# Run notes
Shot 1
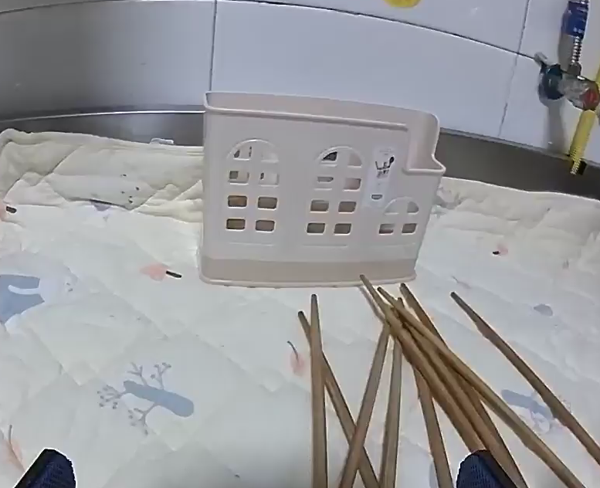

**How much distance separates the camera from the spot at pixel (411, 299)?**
around 0.391 m

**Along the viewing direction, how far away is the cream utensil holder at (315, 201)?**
around 0.359 m

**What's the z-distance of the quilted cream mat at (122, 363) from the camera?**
around 0.284 m

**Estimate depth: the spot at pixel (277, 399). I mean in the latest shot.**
around 0.279 m

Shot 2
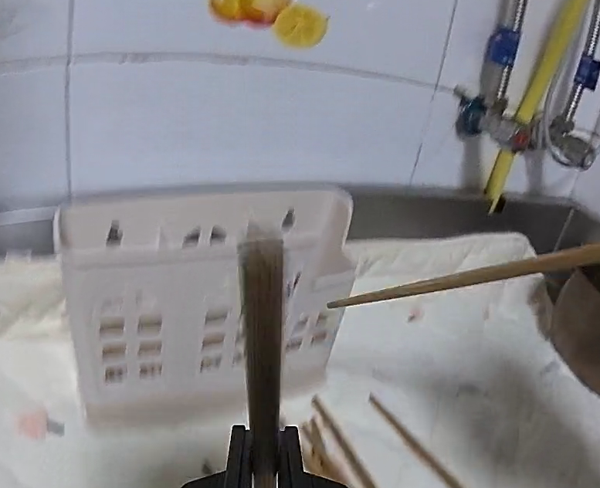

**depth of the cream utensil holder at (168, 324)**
around 0.264 m

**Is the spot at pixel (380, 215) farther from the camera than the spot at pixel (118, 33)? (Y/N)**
Y

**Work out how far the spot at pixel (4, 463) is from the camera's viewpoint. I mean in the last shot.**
around 0.240 m

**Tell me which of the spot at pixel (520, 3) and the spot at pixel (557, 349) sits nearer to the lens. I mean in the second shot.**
the spot at pixel (520, 3)

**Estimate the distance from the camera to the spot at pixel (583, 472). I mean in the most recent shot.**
around 0.325 m

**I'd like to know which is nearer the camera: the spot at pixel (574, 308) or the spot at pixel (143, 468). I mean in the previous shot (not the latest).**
the spot at pixel (143, 468)

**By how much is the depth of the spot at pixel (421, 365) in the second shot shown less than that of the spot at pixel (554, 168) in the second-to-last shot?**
0.118 m

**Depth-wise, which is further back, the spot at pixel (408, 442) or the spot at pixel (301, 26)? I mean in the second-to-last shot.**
the spot at pixel (301, 26)

